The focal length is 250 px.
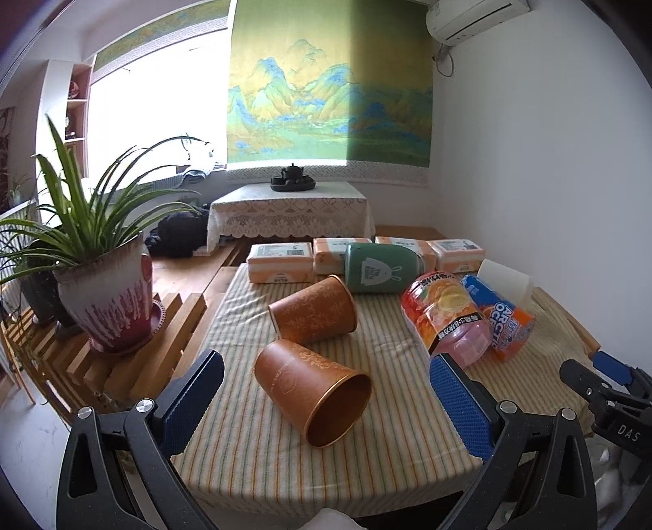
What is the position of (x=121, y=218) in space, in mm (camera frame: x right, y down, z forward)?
(-258, -75, 229)

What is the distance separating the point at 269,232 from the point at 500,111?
4.521 feet

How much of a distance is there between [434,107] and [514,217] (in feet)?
3.531

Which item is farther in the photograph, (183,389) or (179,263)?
(179,263)

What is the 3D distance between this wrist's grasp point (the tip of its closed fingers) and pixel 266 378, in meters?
0.095

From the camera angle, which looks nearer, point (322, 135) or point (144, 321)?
point (144, 321)

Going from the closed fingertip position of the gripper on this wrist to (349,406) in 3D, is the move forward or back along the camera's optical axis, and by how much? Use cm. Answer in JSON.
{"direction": "forward", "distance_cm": 7.2}

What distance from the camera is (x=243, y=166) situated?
1.583 m

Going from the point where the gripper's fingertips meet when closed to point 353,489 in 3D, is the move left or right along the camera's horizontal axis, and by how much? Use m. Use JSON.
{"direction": "right", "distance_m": 0.020}

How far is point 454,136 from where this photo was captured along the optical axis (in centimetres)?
137.2

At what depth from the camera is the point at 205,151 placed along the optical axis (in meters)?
2.030

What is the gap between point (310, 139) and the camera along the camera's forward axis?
1.529 m

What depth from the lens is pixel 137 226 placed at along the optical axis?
27.6 cm

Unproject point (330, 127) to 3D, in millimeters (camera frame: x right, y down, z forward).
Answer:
(23, -1031, 1496)

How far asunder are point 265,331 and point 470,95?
1.728 m

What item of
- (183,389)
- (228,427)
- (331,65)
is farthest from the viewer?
(331,65)

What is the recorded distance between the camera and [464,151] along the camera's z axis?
1291 millimetres

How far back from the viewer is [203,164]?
5.228 ft

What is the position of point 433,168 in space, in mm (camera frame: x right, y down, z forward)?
(807, -831, 1651)

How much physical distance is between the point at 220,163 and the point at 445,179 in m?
1.676

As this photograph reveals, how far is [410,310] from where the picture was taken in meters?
0.277

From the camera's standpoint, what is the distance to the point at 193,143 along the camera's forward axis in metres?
1.988

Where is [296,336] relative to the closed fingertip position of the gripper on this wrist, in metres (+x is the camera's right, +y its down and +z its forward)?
(-0.032, 0.026, 0.130)

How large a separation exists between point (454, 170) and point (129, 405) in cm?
190.1

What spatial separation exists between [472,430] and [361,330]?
257 millimetres

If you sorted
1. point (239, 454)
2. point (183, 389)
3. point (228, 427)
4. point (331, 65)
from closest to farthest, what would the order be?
point (183, 389)
point (239, 454)
point (228, 427)
point (331, 65)
